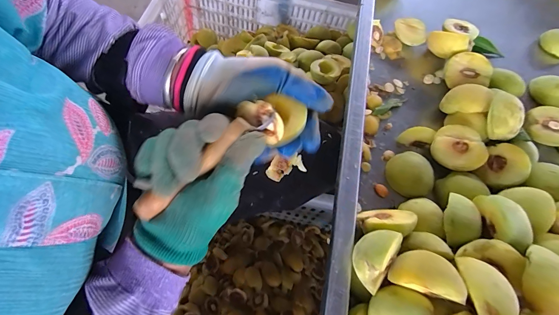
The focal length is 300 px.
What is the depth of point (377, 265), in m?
0.262
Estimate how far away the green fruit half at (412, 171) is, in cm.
37.1
